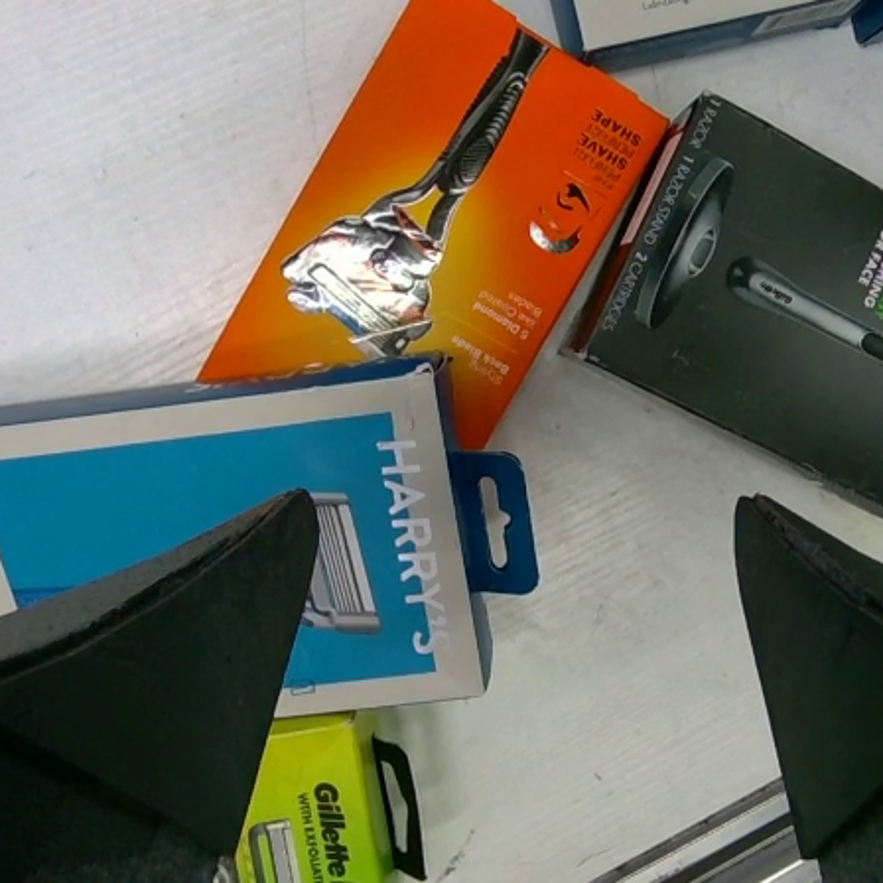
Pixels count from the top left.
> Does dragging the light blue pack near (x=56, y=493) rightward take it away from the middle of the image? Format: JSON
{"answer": "no"}
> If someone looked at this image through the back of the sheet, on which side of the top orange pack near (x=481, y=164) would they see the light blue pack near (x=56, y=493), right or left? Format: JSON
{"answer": "right"}
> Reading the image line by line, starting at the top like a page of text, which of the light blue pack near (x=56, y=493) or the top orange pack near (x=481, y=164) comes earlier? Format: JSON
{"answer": "the top orange pack"}
